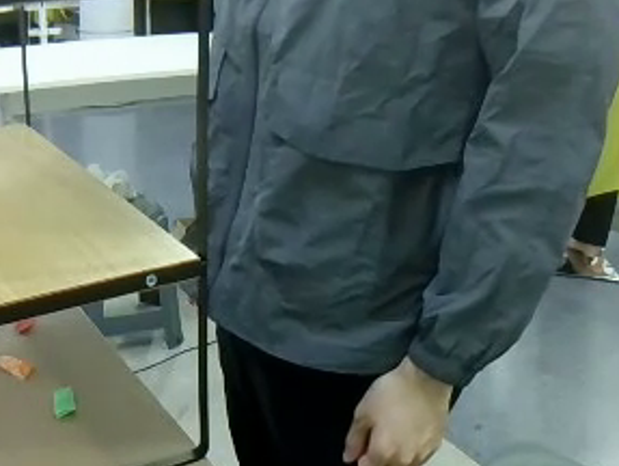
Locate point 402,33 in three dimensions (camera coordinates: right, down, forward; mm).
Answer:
(72, -157, 593)

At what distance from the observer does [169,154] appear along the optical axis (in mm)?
3644

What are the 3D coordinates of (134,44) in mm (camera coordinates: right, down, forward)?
(-526, -594, 2322)

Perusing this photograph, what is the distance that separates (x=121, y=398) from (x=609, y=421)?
6.177ft

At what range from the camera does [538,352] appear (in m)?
2.491

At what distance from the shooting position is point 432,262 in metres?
0.674

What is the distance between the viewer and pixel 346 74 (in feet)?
2.018

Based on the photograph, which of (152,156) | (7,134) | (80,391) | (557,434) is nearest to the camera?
(80,391)

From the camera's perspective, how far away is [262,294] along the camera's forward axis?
72.3 centimetres

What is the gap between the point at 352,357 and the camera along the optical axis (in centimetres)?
69.1

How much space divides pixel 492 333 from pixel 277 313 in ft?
0.705

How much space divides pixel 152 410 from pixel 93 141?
2983 millimetres

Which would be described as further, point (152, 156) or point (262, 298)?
point (152, 156)

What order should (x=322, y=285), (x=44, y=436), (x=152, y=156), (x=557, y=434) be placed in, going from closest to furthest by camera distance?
(x=44, y=436) → (x=322, y=285) → (x=557, y=434) → (x=152, y=156)

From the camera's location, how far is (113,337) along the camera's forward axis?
232.0cm

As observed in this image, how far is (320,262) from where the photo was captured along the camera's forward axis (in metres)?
0.678

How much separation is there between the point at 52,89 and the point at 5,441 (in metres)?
1.405

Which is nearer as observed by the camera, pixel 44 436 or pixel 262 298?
pixel 44 436

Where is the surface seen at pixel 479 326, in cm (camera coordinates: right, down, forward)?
(13.1, 6.9, 58.3)

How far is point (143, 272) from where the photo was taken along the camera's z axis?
0.469m

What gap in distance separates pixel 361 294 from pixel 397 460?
5.81 inches

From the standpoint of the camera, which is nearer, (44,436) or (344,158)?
(44,436)

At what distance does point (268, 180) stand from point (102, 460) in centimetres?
28.2
